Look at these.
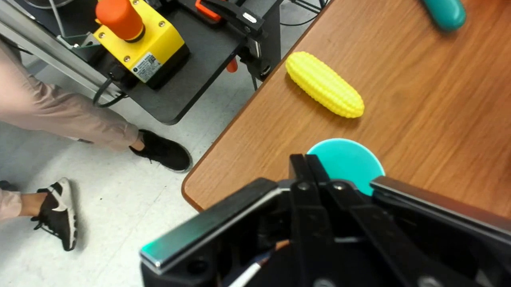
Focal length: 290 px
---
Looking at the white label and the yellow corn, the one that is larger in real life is the yellow corn.
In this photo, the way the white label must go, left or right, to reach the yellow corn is right.
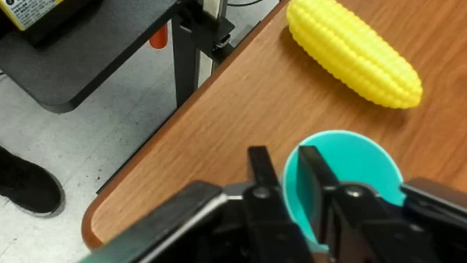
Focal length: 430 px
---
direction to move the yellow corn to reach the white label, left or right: left
